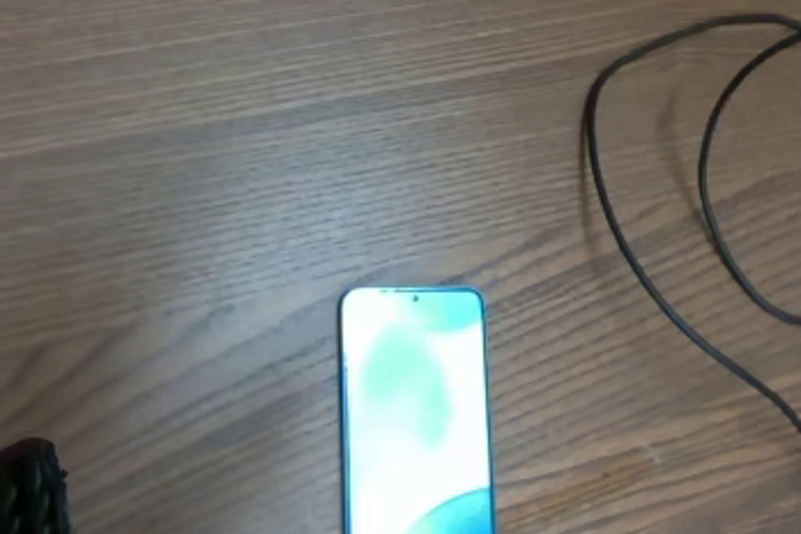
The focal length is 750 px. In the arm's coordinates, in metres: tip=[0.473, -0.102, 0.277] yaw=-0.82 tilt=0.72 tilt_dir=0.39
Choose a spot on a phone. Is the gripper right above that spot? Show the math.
Phone: pixel (413, 330)
Spot straight below the gripper: (248, 399)
Gap right in the picture ≈ 0.079 m
Gap up in the picture ≈ 0.035 m
Picture right, in the arm's axes = (cos(yaw), sin(yaw)) = (cos(-0.82), sin(-0.82)) = (0.682, -0.731)
Picture up, in the arm's axes = (-sin(yaw), cos(yaw)) = (0.731, 0.682)
Move = gap right * picture right + gap up * picture up = 0.079 * (0.682, -0.731) + 0.035 * (0.731, 0.682) = (0.079, -0.034) m
New position = tip + move = (0.473, -0.102) + (0.079, -0.034) = (0.552, -0.136) m
Distance to move = sqrt(0.079^2 + (-0.034)^2) = 0.086 m
Lined up (within 0.02 m)? 0.086 >= 0.02, so no
